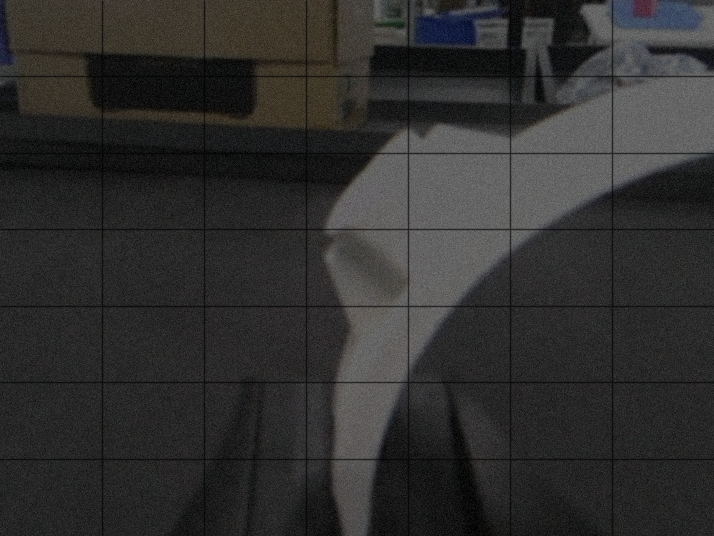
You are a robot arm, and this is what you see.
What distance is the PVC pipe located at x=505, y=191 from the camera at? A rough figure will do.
I'd say 8 cm.

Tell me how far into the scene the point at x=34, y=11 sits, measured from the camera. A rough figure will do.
The camera is 101 cm from the point at x=34, y=11.

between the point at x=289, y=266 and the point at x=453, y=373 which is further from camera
I think the point at x=289, y=266.

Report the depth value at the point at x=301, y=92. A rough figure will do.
99 cm, roughly.

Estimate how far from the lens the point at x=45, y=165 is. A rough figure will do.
109 cm.

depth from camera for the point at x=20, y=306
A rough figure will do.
Roughly 76 cm from the viewpoint.

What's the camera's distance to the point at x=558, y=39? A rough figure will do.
185 cm, roughly.

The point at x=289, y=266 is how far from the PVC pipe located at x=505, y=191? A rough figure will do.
Looks like 74 cm.

